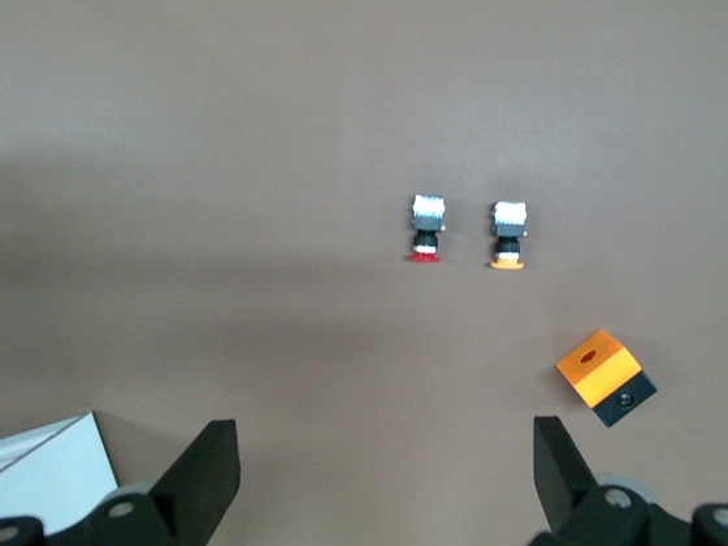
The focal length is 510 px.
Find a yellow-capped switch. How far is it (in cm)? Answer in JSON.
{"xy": [602, 371], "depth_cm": 55.3}
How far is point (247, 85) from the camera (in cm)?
59.1
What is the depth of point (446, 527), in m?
0.654
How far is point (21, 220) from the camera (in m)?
0.606
